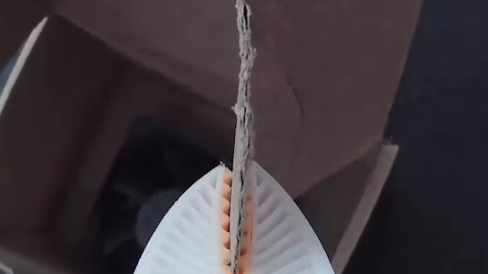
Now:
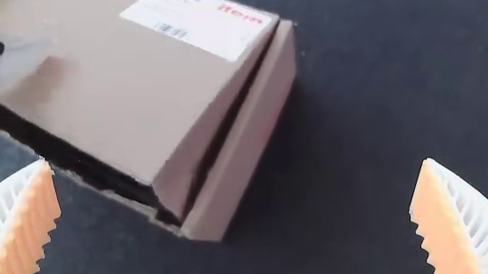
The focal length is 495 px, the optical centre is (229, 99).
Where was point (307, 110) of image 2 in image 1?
[400, 213]
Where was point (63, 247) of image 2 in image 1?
out of view
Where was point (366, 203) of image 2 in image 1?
out of view
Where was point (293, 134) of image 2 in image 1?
[382, 245]
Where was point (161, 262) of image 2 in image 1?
out of view
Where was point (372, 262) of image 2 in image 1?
out of view
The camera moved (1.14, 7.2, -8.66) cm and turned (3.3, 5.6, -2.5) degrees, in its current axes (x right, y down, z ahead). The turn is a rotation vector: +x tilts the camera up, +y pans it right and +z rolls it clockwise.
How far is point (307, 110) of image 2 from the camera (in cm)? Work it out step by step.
Match in image 1: (400, 213)
Lens distortion: too large to triangulate
Estimated depth ≈ 33.6 cm
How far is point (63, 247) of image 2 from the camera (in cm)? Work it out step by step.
Match in image 1: out of view, so can't triangulate
Estimated depth ≈ 32.9 cm
